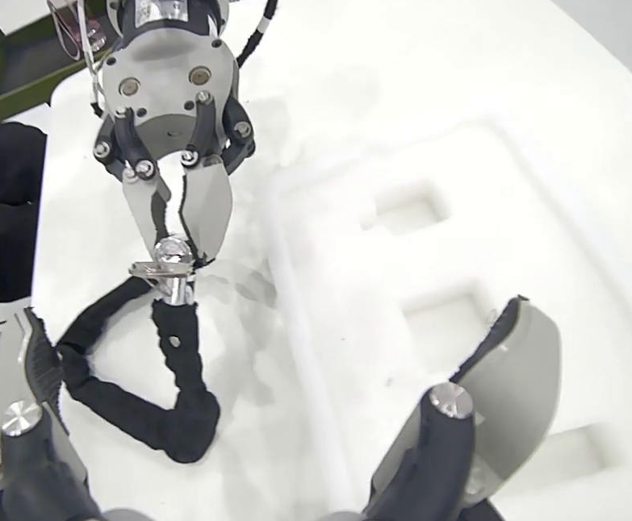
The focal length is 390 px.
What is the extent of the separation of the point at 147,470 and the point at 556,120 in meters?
0.43

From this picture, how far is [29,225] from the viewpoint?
51.5 centimetres

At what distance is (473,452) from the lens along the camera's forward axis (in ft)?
0.25

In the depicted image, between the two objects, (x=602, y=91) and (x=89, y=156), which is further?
(x=89, y=156)

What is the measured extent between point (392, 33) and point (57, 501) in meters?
0.48

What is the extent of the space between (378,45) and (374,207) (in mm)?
216

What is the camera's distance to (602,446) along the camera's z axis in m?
0.21

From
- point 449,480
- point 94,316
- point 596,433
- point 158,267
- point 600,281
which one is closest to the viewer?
point 449,480

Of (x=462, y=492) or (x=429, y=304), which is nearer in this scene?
(x=462, y=492)

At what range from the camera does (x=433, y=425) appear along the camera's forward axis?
0.08 meters

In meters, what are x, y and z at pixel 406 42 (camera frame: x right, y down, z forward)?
(0.088, -0.220, 0.413)

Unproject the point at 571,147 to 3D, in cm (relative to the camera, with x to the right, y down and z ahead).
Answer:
(19.4, -8.6, 32.5)

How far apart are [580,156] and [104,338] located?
42.6 cm

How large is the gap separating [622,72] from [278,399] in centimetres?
39.0

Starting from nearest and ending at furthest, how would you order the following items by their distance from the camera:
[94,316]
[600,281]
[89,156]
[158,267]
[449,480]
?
[449,480], [158,267], [600,281], [94,316], [89,156]

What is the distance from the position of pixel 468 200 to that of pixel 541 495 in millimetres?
187

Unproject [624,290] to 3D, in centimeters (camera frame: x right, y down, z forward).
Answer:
(17.8, 1.8, 24.2)

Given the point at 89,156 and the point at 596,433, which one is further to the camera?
the point at 89,156

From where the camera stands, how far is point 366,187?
1.019ft

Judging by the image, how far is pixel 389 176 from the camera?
313mm

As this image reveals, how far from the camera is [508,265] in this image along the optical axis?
266mm

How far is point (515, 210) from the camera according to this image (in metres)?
0.28

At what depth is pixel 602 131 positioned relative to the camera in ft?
1.08
